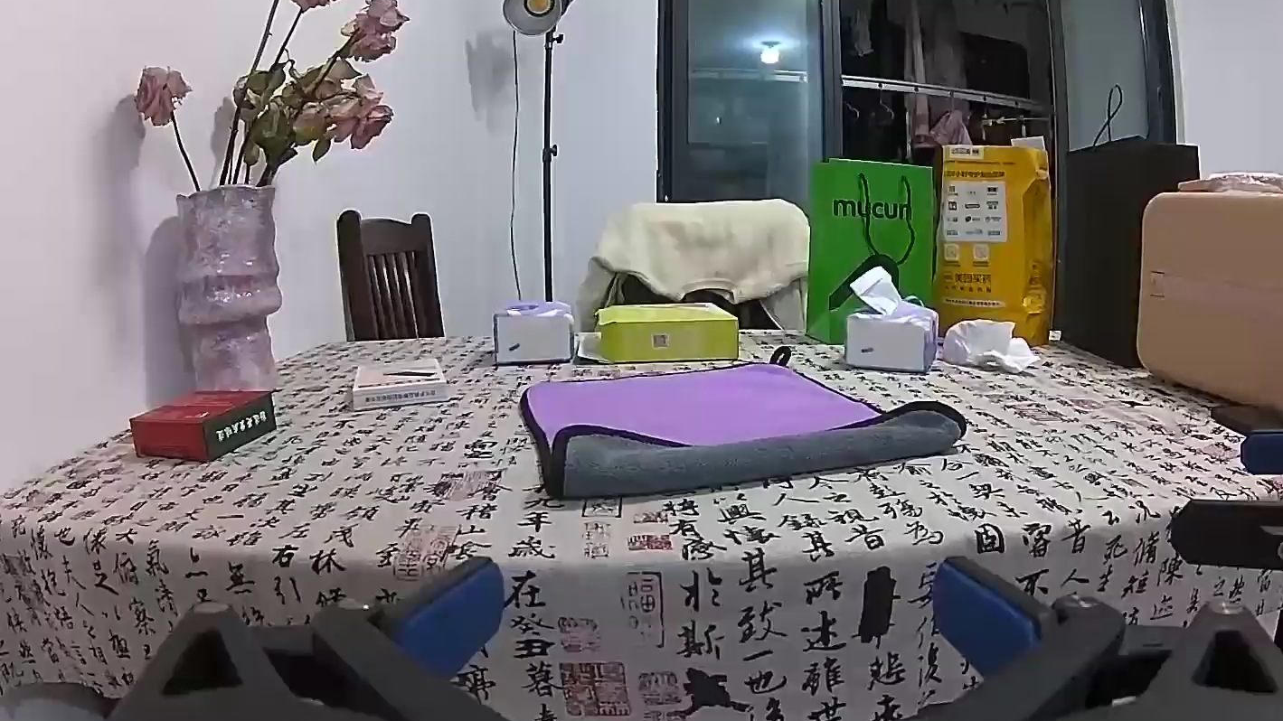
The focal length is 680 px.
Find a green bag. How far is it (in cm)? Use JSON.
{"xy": [871, 211], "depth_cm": 94.0}
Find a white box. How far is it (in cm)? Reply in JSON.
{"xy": [530, 334], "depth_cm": 80.7}
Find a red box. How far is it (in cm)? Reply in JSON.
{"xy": [203, 424], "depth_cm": 42.3}
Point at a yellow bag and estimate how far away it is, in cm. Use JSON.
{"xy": [996, 224], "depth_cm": 93.8}
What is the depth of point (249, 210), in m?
0.59
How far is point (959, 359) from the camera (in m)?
0.82
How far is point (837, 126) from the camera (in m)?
2.39
